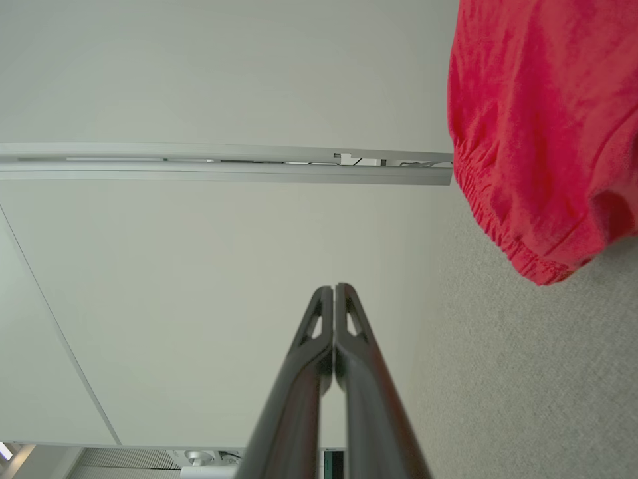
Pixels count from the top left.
[request] Distance of the spot at (344, 163) from the lens?
[reply] 63.1 cm.
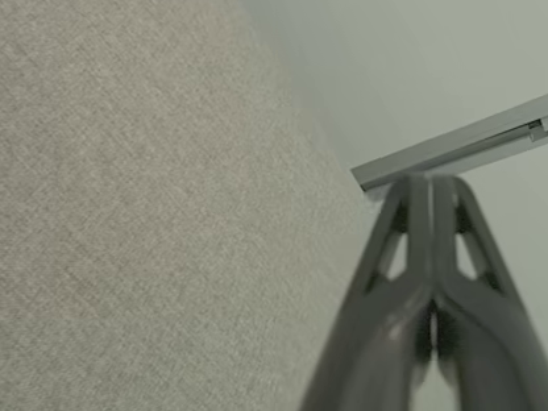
[request] Distance of the spot at (145, 23) from the lens?
[reply] 29.0 cm.
